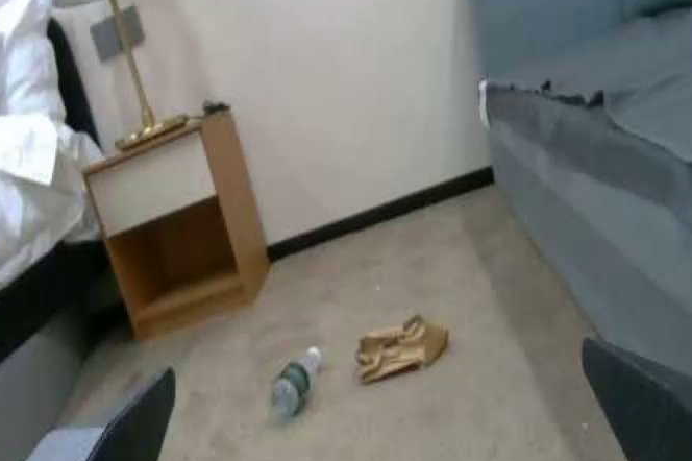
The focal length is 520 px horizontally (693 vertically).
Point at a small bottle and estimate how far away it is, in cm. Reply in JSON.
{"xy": [293, 386], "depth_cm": 97.0}
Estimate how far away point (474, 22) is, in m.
1.518
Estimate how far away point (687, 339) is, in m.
0.502
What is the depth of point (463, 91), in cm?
168.9
